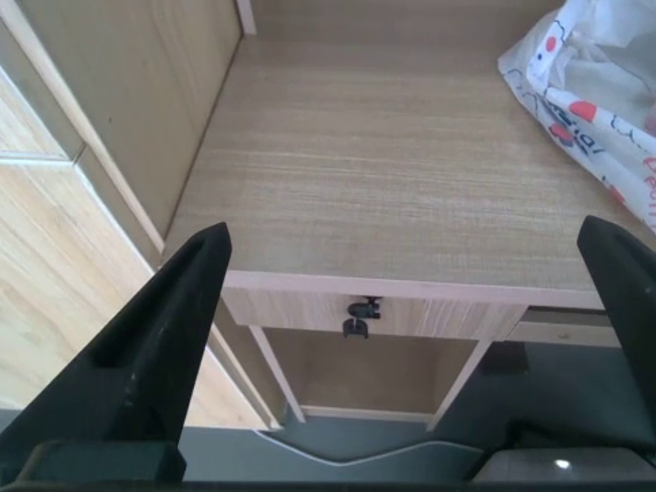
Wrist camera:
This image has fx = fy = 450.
<question>Does point (636, 60) sit beyond the 29 centimetres mark from the camera? Yes or no?</question>
<answer>Yes</answer>
<question>Camera-to-point (353, 417) range? No need to be exact.</question>
<answer>98 centimetres</answer>
<question>Where along the depth axis is point (10, 376), counting from the camera? No need to be exact.</question>
<answer>71 centimetres</answer>
<question>I'd like to know which is nearer the camera: point (436, 129) or point (584, 282).</question>
<answer>Point (584, 282)</answer>
<question>I'd like the distance from the camera to point (547, 96). No need to be exact.</question>
<answer>40 centimetres</answer>
